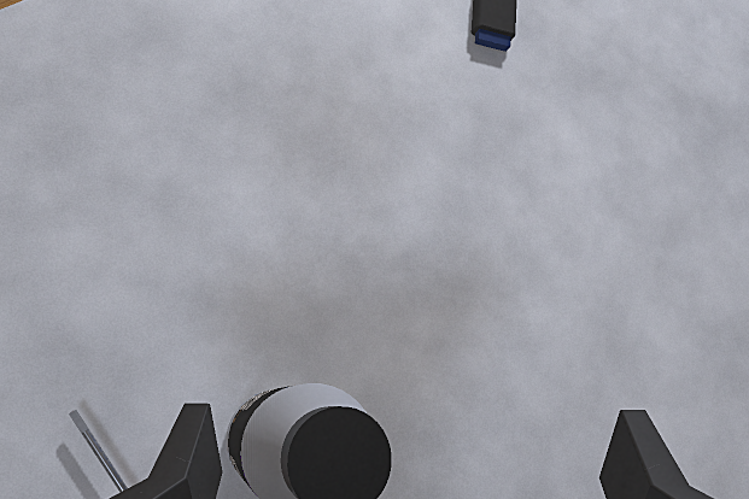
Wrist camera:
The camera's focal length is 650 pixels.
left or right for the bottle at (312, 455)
Left.
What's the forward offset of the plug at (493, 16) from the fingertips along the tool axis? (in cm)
30.3 cm.
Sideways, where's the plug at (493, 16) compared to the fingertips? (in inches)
Right by 2.3 in.
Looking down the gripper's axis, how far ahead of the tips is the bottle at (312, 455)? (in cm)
2.4 cm.
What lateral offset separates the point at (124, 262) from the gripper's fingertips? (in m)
Left by 0.129 m.
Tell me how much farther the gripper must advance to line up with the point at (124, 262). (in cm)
16.0 cm.
